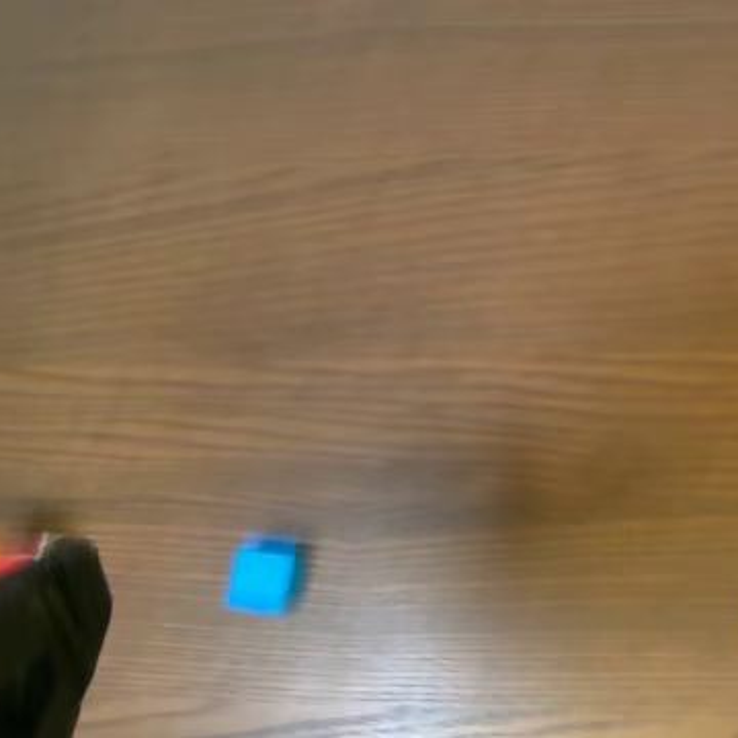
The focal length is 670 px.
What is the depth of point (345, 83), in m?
0.409
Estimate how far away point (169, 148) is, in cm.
40.8
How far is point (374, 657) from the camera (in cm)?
30.2
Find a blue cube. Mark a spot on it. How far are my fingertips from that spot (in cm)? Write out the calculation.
Where the fingertips would meet: at (430, 575), depth: about 9.8 cm
Blue cube: at (265, 585), depth: about 29.1 cm
Forward = object depth - fingertip depth = 29.1 - 9.8 = 19.3 cm
Right of the fingertips: about -7.1 cm
Down from the fingertips: about 6.2 cm
Distance = sqrt(forward^2 + right^2 + down^2) = sqrt(19.3^2 + (-7.1)^2 + 6.2^2) = 21.5 cm
